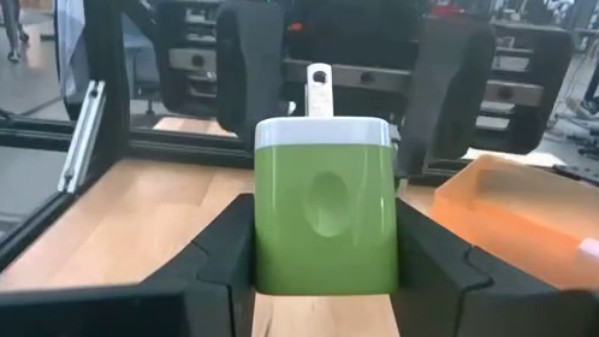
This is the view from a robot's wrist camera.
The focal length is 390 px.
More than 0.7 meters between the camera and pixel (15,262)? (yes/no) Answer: No
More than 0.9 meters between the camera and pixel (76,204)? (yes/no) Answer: No
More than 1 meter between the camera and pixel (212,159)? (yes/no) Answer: No
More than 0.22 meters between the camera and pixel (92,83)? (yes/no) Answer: Yes
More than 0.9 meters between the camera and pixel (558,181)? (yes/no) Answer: No
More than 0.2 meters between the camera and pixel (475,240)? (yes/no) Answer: Yes
